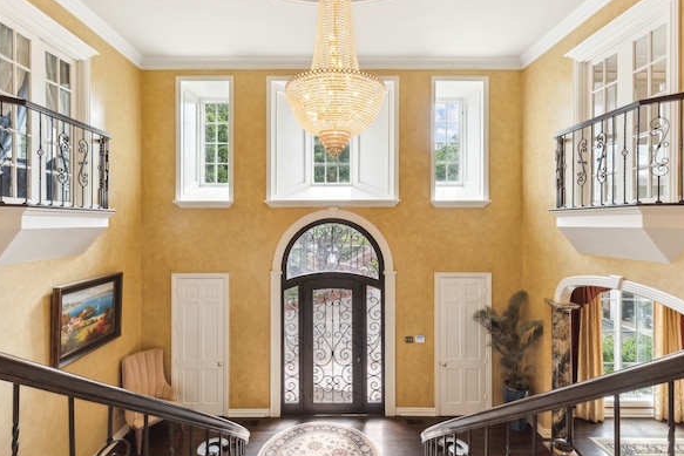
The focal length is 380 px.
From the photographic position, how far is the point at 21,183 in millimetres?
4007

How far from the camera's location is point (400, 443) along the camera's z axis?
19.2ft

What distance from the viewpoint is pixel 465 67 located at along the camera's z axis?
258 inches

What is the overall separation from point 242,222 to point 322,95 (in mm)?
3791

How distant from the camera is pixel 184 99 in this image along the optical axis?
6.61m

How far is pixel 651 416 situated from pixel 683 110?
595cm

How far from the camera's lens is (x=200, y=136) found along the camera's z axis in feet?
22.5

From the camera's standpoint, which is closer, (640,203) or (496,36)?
(640,203)

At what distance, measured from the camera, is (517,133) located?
21.9 ft

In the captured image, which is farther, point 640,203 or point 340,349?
point 340,349

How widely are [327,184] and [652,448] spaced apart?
21.7 feet

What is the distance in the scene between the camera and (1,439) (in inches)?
143

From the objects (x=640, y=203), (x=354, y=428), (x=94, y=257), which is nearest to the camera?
(x=640, y=203)

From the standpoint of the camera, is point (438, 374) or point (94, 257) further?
point (438, 374)

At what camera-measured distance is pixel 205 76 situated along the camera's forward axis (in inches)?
254

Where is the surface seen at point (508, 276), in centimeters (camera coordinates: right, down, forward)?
(289, 84, 670)

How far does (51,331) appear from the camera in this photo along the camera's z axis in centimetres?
438

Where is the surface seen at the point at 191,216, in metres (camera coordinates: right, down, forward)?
(-2.60, -0.20, 6.48)

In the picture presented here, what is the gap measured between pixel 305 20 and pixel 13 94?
11.6ft

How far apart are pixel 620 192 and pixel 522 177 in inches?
82.7

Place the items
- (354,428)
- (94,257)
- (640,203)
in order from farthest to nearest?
(354,428), (94,257), (640,203)

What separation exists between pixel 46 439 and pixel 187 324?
2.45m

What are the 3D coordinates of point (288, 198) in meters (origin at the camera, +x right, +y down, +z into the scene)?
(-0.94, -0.51, 6.55)
